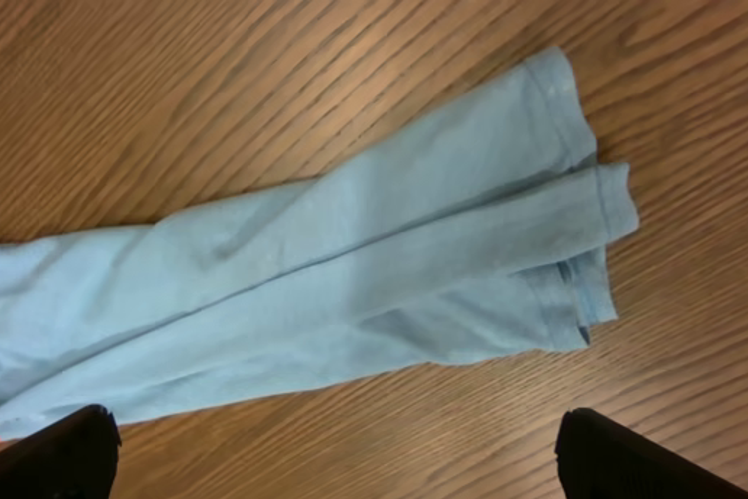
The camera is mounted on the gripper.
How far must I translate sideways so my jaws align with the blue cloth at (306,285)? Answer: 2.0cm left, roughly.
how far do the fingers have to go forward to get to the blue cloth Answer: Something like 18.6cm.
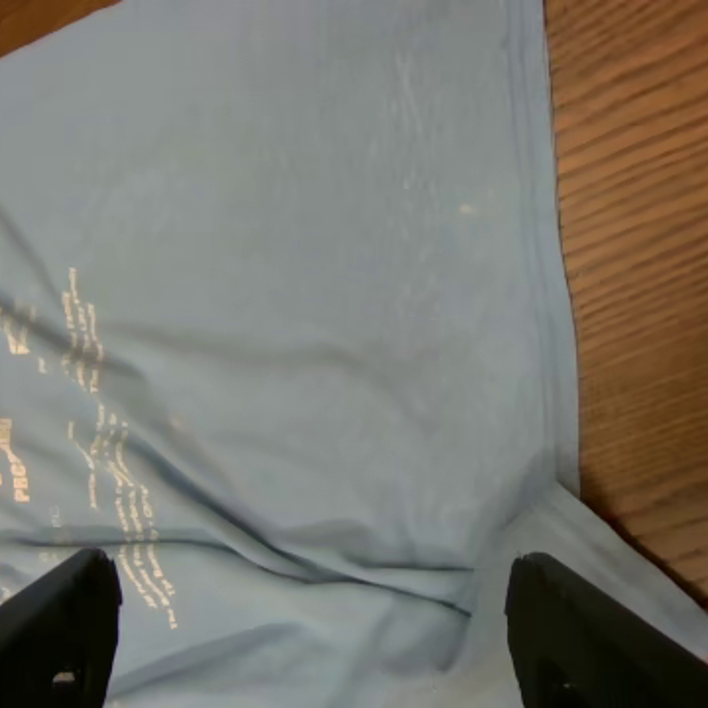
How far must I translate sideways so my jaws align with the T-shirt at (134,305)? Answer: 9.9cm left, roughly.
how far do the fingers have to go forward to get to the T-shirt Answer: Something like 26.0cm.
